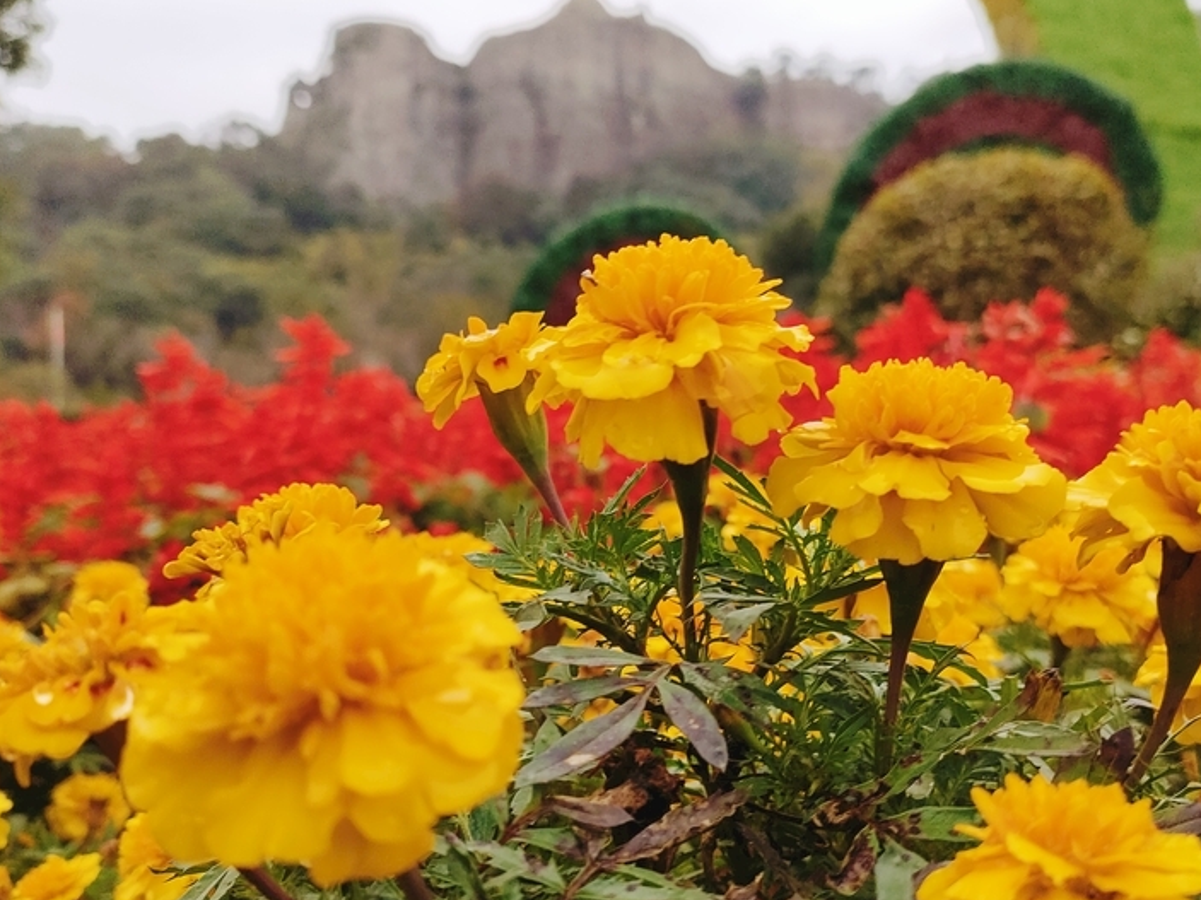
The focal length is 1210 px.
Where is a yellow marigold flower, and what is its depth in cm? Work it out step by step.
Pixel: (325, 709)
Edge pixels: (130, 796), (515, 629)
Size in the image = sqrt((515 - 130)^2 + (796 - 629)^2) = 420 px
Physical size: about 6.2 cm
Depth = focal length * physical size / size in the image = 1210 * 6.2 / 420 = 17.9 cm
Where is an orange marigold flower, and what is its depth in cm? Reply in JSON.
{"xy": [1080, 880], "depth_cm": 19.1}
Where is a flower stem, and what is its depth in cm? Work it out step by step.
Pixel: (691, 526)
Edge pixels: (684, 656), (701, 405)
Size in the image = sqrt((701 - 684)^2 + (656 - 405)^2) = 252 px
Physical size: about 4.6 cm
Depth = focal length * physical size / size in the image = 1210 * 4.6 / 252 = 22.1 cm
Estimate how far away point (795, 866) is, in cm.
21.7
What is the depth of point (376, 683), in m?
0.18
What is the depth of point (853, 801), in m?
0.21
